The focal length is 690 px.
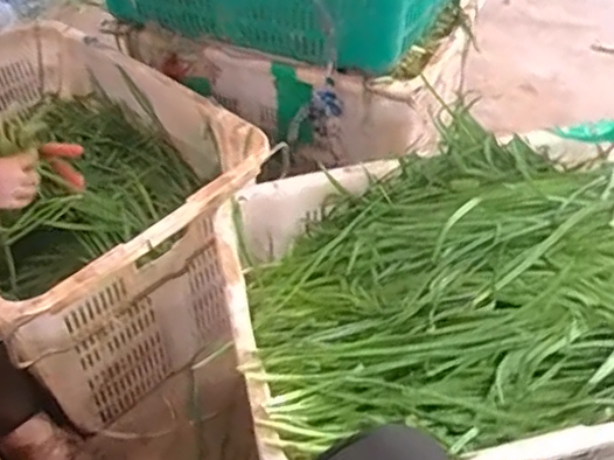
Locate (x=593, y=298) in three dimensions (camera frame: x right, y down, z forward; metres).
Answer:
(0.347, 0.083, 0.857)

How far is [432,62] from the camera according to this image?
124.0 centimetres

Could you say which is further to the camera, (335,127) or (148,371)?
(335,127)

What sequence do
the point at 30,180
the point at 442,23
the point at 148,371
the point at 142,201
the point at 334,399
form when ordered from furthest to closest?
the point at 442,23 > the point at 142,201 > the point at 148,371 > the point at 30,180 > the point at 334,399

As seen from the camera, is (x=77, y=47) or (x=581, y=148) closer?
(x=581, y=148)

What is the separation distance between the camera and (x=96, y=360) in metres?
1.001

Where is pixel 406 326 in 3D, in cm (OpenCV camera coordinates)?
(12.0, 11.7, 84.5)

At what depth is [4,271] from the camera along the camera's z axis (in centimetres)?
107.3

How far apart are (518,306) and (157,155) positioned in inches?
28.12

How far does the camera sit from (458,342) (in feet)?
2.701

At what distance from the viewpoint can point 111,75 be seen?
137.4cm

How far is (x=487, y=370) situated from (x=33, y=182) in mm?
678

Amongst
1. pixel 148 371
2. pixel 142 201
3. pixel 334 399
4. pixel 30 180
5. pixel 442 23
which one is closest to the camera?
pixel 334 399

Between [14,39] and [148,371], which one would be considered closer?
[148,371]

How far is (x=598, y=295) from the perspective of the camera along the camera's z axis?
859mm

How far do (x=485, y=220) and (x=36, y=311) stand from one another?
0.594m

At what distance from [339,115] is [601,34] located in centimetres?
128.9

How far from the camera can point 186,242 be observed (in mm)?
1010

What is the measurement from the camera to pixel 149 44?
1.364 m

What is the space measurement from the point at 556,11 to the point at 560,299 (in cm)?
166.8

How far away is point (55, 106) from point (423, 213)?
2.831 feet

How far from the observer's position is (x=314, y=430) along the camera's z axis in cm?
73.1

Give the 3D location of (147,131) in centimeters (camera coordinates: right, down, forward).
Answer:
(-30.0, -18.5, 129.2)
